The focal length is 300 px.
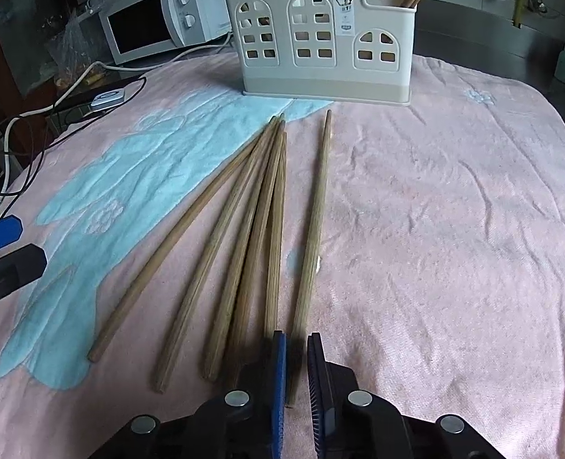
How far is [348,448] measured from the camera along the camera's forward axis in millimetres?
57

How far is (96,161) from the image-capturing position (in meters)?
0.296

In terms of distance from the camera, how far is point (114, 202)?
233 mm

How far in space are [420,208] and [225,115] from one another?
223mm

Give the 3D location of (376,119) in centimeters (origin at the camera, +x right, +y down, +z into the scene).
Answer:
(8.5, -10.4, 25.9)

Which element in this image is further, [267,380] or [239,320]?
[239,320]

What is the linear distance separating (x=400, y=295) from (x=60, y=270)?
0.784ft

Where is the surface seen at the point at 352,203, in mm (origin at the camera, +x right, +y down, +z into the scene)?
(43, -17, 186)

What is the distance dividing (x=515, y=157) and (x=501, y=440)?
0.764ft

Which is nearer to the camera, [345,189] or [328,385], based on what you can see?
[328,385]

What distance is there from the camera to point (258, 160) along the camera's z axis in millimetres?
229

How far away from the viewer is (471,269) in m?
0.141

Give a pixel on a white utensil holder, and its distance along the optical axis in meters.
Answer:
[326,38], 0.253 meters

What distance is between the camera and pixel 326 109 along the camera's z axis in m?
0.282

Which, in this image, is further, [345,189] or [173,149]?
[173,149]

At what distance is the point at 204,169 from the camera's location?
0.779 ft

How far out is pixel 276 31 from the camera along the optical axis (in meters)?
0.265

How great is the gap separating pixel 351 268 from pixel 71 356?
0.174 m
